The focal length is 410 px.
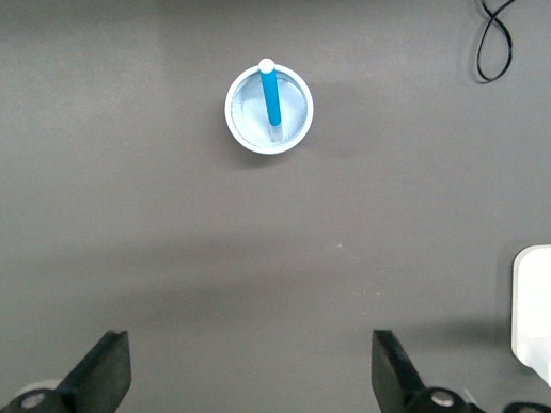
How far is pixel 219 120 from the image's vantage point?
521mm

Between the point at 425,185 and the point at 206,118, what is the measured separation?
0.957ft

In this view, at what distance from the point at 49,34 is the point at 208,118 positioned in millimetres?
225

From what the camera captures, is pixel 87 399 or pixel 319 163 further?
pixel 319 163

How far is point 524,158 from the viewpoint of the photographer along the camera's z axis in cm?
52.0

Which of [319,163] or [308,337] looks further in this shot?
[308,337]

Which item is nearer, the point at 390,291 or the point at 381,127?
the point at 381,127

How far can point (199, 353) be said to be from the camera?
58.8 cm

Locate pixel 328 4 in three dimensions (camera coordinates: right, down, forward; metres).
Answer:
(0.063, -0.242, 0.490)

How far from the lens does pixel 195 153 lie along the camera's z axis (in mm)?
530

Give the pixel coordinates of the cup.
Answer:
[294, 128]

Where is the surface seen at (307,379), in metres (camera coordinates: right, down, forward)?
(0.045, 0.246, 0.591)

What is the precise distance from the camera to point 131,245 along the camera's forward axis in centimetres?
55.8

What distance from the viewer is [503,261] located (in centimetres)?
54.8

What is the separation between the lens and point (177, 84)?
513 millimetres

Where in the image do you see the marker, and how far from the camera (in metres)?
(269, 101), 0.440 metres

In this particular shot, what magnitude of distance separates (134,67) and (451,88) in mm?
394

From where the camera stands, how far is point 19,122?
0.528 m

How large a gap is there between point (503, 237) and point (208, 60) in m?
0.442
